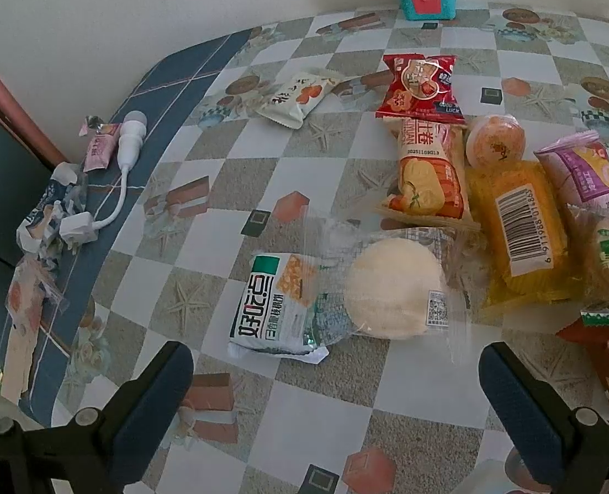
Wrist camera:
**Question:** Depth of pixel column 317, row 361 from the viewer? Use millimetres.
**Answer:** 197 mm

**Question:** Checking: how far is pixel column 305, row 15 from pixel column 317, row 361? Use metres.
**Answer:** 0.535 m

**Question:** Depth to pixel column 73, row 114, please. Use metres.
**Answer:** 0.929 m

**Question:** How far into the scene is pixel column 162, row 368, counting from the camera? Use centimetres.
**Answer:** 8.7 cm

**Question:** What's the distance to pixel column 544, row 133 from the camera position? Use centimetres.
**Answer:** 21.7 cm

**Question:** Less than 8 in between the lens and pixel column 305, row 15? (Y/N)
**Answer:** N

